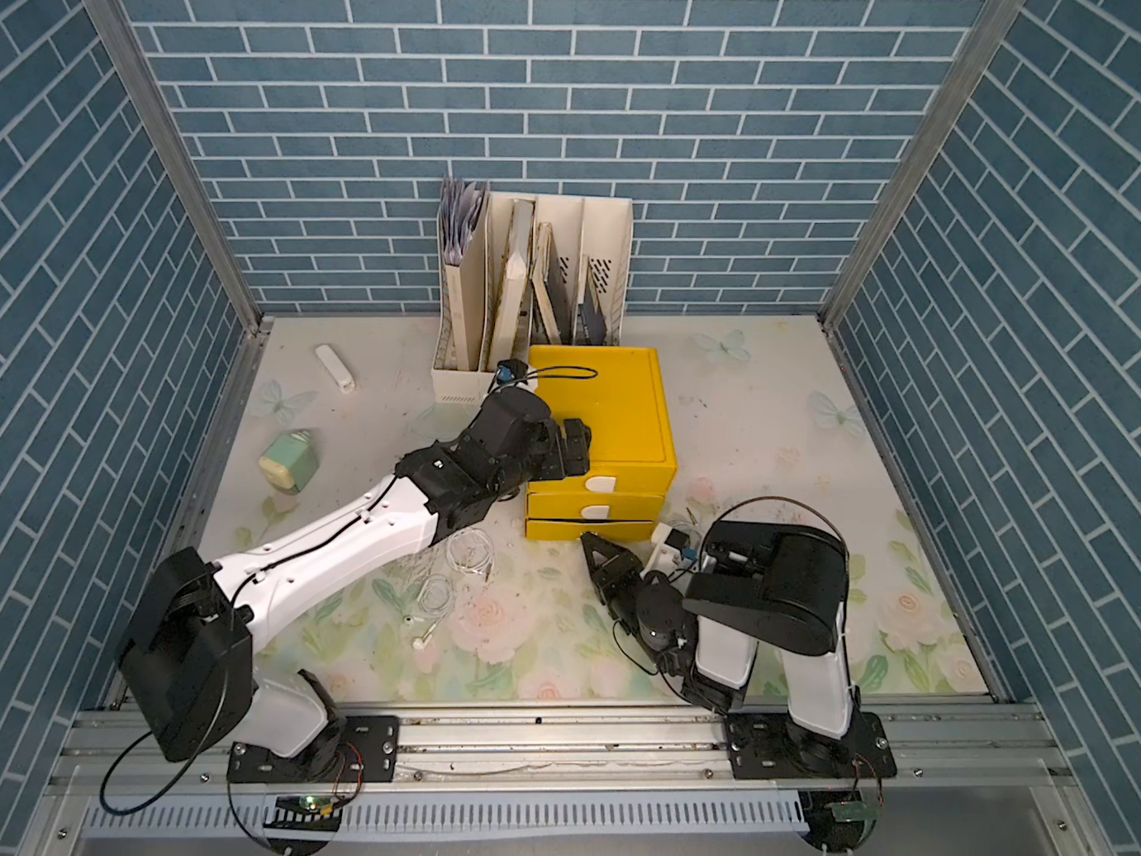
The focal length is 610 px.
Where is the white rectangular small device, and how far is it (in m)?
(344, 382), 1.095 m
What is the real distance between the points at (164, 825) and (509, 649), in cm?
44.3
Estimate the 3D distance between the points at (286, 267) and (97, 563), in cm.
59.8
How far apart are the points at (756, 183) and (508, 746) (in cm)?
94.1
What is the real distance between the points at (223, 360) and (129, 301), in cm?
31.1
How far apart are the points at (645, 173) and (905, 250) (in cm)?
47.4
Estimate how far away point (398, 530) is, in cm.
52.0
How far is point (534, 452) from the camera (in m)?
0.701
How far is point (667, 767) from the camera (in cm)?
74.2
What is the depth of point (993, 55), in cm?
85.6
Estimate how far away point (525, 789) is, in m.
0.733
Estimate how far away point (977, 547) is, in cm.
88.4
